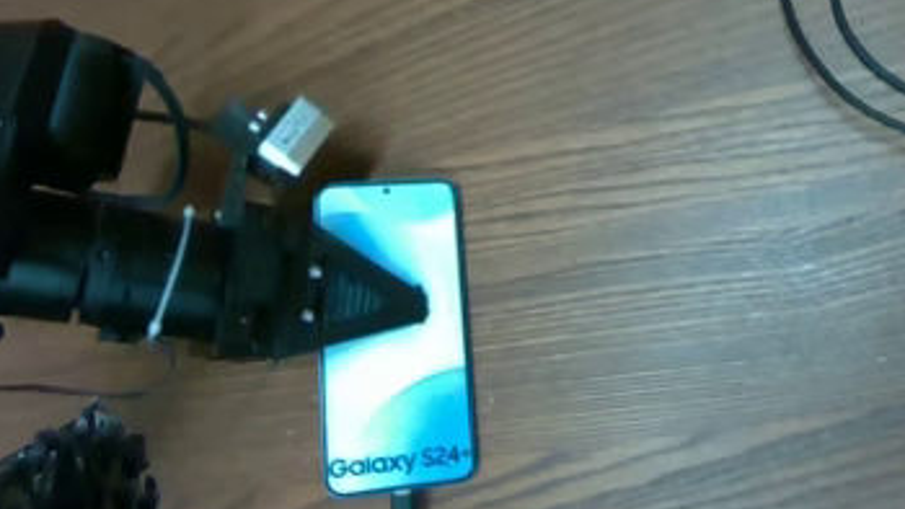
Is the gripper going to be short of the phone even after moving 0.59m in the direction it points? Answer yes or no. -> No.
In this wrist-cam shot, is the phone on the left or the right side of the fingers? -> left
